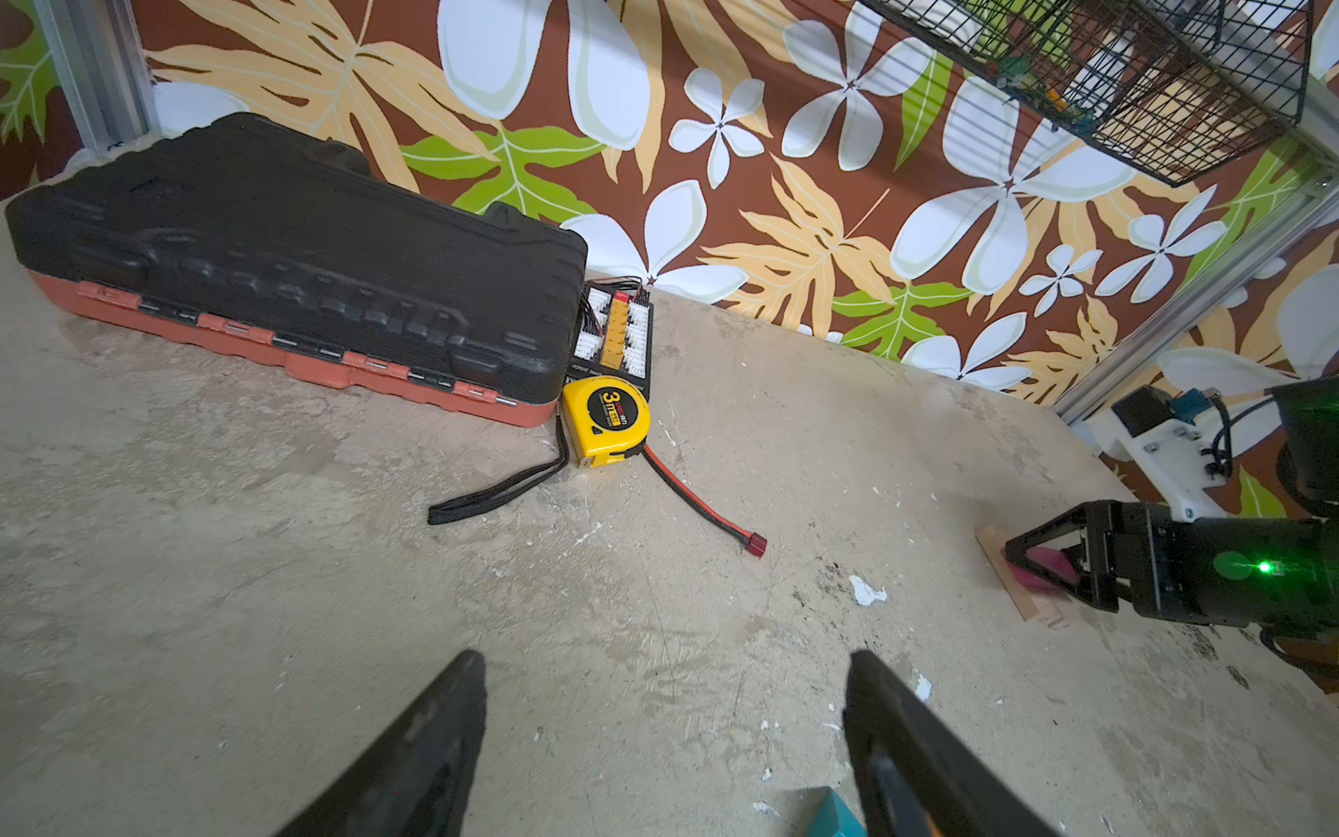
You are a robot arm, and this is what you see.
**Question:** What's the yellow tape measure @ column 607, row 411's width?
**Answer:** 2.3 inches.

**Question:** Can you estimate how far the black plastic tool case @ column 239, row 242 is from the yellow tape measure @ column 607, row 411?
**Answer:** 8.5 inches.

